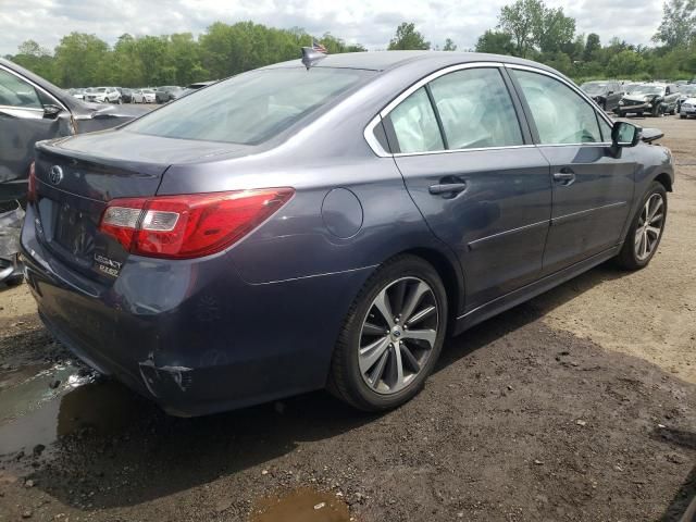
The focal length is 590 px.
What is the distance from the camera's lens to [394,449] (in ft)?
8.45

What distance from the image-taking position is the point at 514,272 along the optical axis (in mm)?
3395

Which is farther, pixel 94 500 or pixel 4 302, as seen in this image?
pixel 4 302

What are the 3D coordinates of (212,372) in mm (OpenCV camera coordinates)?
(-507, 417, 2213)

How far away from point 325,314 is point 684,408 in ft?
6.14

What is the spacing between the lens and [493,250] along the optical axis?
3.14m

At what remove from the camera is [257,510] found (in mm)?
2219

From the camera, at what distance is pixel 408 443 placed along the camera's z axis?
2625 mm

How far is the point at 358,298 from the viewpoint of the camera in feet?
8.28

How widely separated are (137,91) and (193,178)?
67.3 metres

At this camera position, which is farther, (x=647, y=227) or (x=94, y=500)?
(x=647, y=227)

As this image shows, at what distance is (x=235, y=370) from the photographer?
2.27 metres

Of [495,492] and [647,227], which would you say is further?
[647,227]

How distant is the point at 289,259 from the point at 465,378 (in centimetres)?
143

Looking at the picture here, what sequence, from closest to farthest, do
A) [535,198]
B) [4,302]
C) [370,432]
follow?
[370,432]
[535,198]
[4,302]

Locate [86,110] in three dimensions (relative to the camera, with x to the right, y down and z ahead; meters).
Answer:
(-2.49, -1.44, 5.64)

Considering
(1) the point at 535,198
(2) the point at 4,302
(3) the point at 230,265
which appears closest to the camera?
(3) the point at 230,265

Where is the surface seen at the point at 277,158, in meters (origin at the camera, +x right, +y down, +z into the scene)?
(-0.27, -0.40, 2.31)

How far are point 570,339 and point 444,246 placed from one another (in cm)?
138

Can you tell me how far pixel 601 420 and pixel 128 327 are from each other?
216 centimetres

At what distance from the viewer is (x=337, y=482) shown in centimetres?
237

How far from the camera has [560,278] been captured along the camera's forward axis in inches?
153

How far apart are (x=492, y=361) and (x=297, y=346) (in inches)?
57.6
